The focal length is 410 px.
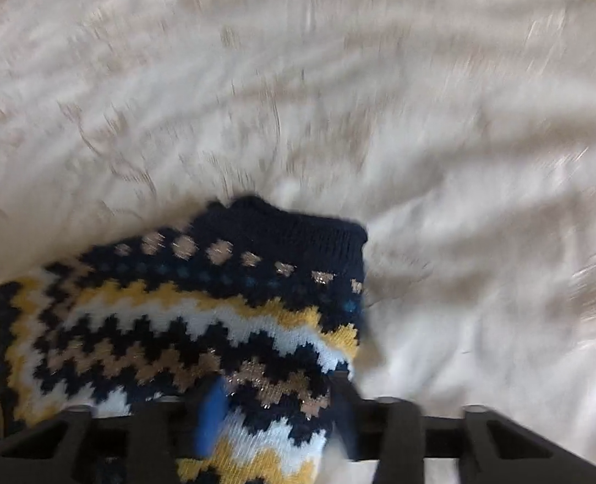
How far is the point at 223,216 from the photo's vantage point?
8.38 inches

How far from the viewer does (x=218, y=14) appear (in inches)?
14.28

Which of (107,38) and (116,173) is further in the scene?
(107,38)

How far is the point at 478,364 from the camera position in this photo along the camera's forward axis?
0.166 m

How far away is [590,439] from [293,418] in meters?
0.140

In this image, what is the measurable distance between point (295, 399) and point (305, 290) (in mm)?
48

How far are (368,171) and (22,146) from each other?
312 mm

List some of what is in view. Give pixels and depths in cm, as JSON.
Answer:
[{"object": "wrinkled white bedspread", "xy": [492, 174], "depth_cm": 21.5}]

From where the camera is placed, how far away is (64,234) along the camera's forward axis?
246mm

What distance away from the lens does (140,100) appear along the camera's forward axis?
1.008 feet

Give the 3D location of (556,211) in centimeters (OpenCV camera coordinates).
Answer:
(14.3, -2.1, 19.5)

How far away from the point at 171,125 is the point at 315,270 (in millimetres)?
169

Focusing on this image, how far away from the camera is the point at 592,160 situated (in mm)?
205

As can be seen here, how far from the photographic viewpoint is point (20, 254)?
247 millimetres

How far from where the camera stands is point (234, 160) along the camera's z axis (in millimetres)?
248

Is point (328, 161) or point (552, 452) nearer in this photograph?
point (552, 452)

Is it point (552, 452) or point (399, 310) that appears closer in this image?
point (552, 452)

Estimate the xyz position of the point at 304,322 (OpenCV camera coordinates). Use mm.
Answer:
(3, 34, 172)
